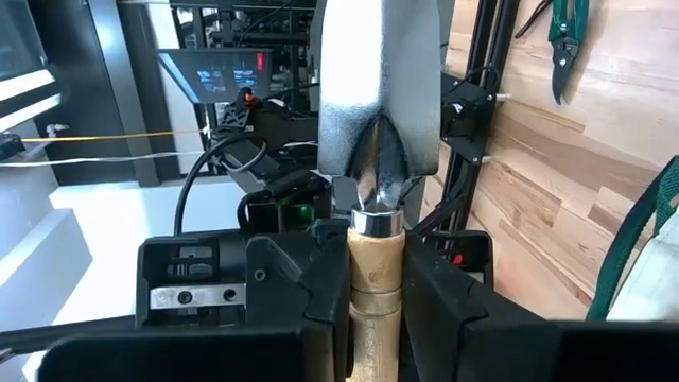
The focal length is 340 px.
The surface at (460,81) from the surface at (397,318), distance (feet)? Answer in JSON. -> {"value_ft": 2}
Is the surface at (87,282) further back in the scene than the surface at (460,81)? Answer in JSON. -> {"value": true}
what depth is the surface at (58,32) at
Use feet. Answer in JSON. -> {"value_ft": 9}
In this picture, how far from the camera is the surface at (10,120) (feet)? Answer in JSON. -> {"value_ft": 5}
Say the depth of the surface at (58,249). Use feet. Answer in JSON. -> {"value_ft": 10}
